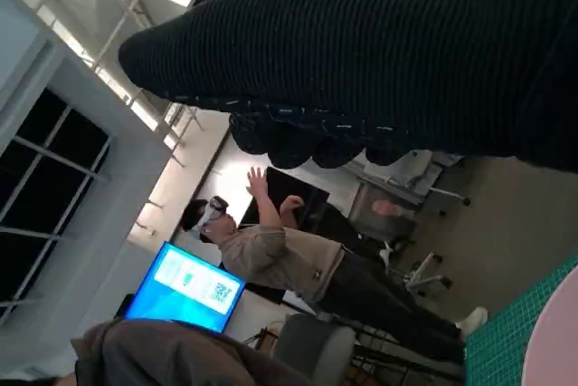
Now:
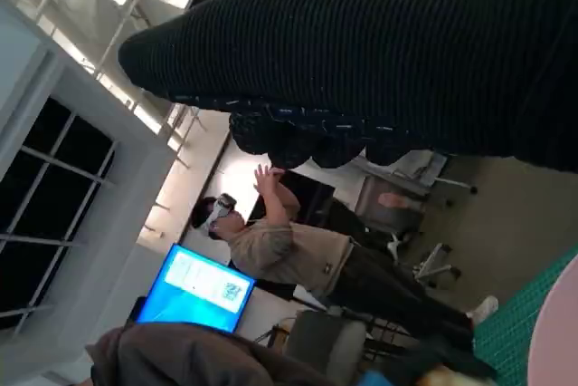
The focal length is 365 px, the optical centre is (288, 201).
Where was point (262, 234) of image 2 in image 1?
[255, 236]
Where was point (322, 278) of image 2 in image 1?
[312, 284]
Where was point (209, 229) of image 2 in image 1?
[200, 232]
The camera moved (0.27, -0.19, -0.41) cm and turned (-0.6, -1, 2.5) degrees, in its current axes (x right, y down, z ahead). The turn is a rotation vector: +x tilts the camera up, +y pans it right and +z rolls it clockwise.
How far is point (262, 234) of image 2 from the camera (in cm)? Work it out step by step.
Same point in image 1: (255, 236)
Lens distortion: small
With the camera's turn undone = (255, 236) rotated by (0.6, 1, -2.5) degrees = (263, 233)
Disparity in x = 263 - 262 = 1 px, too small to triangulate
Depth by eye ≈ 146.7 cm
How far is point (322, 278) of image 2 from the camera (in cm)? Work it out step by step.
Same point in image 1: (312, 284)
Lens distortion: small
With the camera's turn undone = (312, 284) rotated by (0.6, 1, -2.5) degrees = (322, 279)
Disparity in y = 279 - 278 = 1 px, too small to triangulate
Depth by eye ≈ 146.1 cm
